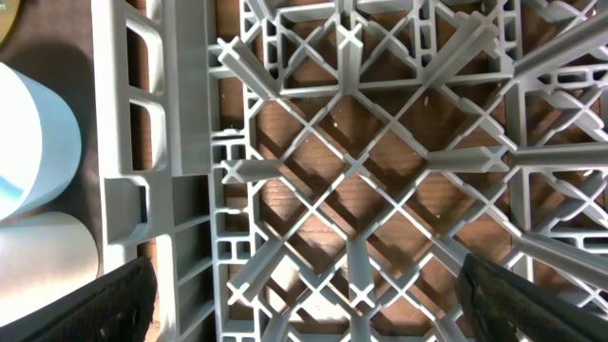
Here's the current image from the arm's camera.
Where does the light blue bowl near 41,146 sit, left or right, with respect to the gripper? left
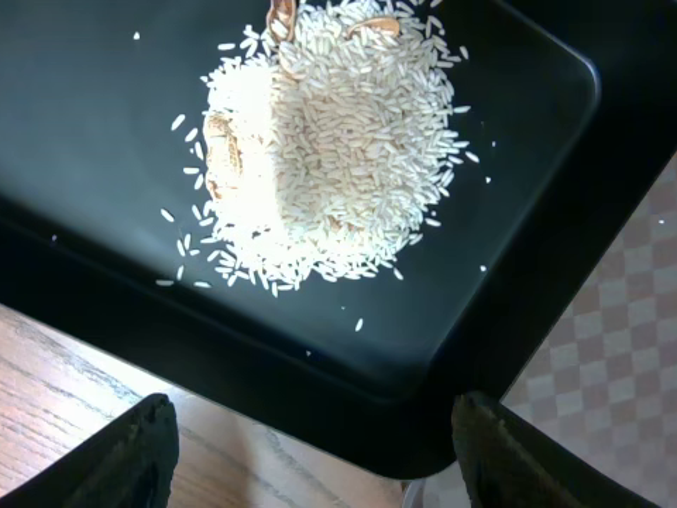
Where does the black tray near 21,153 sit, left or right, with respect to the gripper? left
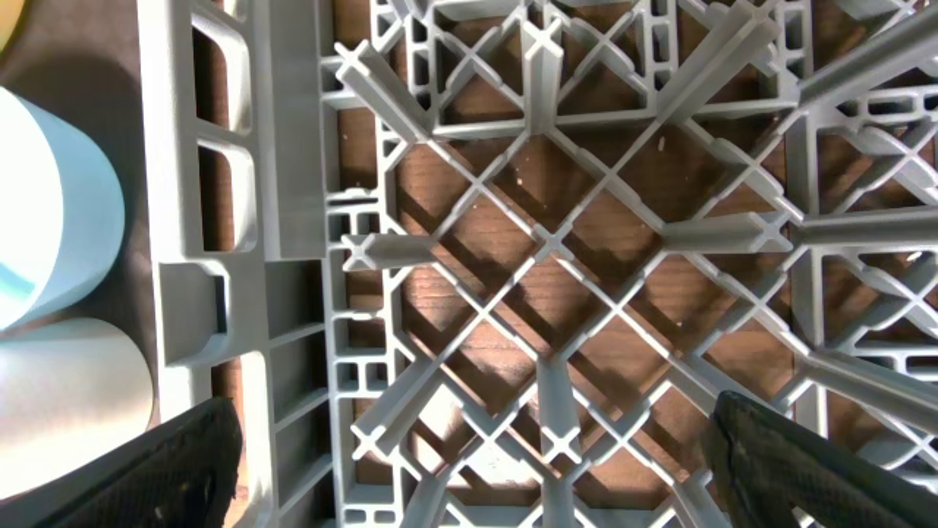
Where does the light blue bowl near 60,185 sit, left or right, with respect to the gripper? left
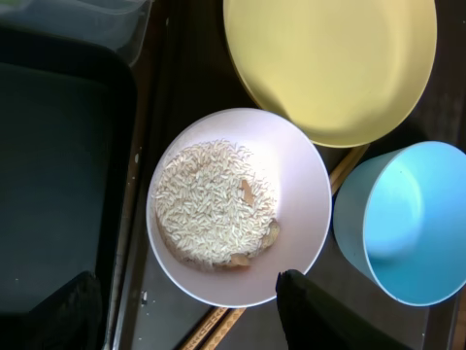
Where does the black tray near 4,101 sit, left or right, with respect to the gripper? left
